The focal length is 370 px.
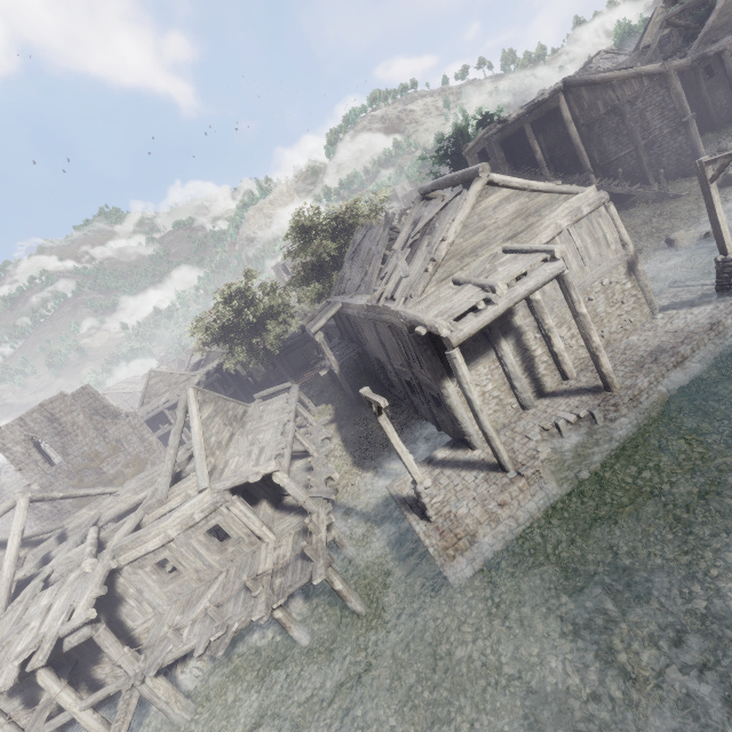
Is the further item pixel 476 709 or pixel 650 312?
pixel 650 312

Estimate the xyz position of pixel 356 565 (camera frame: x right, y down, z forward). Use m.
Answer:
(-0.37, 7.54, 13.82)

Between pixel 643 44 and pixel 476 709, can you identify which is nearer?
pixel 476 709

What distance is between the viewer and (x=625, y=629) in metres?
7.97

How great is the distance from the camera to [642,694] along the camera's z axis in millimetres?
6988

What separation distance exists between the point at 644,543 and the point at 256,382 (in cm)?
4130

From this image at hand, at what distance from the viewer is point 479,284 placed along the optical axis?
37.9 feet

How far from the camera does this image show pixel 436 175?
34.9 metres

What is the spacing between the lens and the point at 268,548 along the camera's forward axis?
1344 centimetres

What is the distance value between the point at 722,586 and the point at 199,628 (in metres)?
14.2

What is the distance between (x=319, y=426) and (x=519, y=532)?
1323 centimetres

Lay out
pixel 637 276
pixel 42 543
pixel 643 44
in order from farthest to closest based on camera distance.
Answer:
pixel 643 44 > pixel 42 543 > pixel 637 276

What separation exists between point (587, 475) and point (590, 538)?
2.27 meters

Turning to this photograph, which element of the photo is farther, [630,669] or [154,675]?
[154,675]

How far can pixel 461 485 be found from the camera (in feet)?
40.7

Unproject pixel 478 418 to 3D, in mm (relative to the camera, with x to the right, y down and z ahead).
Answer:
(3485, 1610, 11320)

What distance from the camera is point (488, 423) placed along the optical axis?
37.3 ft

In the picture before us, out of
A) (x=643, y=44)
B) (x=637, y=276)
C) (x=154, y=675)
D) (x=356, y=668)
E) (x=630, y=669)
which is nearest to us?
(x=630, y=669)

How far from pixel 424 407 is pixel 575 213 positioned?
31.7ft

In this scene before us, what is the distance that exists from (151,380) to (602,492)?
42981 millimetres

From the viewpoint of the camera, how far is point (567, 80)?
952 inches

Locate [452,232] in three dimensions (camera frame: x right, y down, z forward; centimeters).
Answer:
(294, -453, 1245)

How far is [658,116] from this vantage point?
74.8 ft
